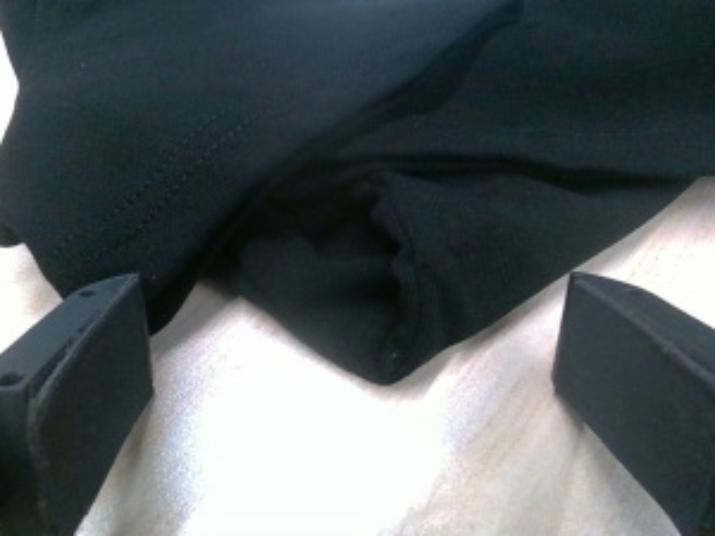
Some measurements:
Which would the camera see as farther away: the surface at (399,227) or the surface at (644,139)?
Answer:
The surface at (644,139)
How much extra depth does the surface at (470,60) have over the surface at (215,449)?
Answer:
0.027 meters
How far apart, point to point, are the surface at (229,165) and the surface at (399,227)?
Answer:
0.033 meters
